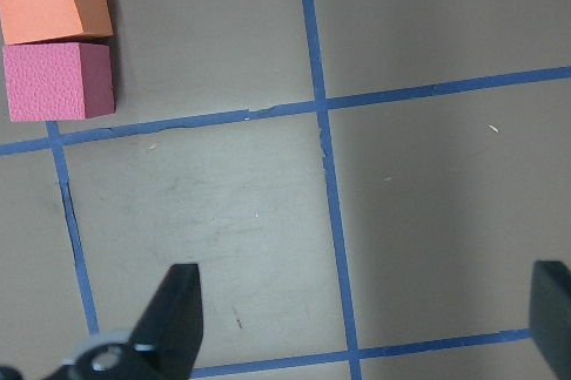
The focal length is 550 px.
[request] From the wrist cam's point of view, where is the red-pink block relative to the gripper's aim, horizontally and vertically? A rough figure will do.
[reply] 9 inches left, 1 inch up
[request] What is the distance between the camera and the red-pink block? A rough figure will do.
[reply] 17 inches
